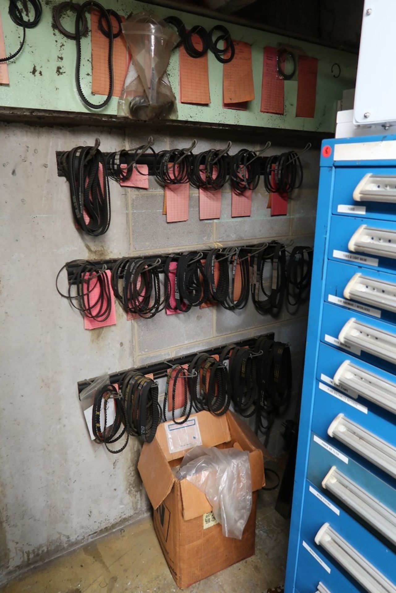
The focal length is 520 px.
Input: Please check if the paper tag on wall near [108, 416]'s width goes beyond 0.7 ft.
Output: no
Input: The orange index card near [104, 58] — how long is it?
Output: 0.8 ft.
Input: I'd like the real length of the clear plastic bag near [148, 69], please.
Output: It's about 1.0 ft long.
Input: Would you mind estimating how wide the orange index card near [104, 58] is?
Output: 0.4 ft or so.
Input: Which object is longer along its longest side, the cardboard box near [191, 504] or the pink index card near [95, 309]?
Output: The cardboard box is bigger.
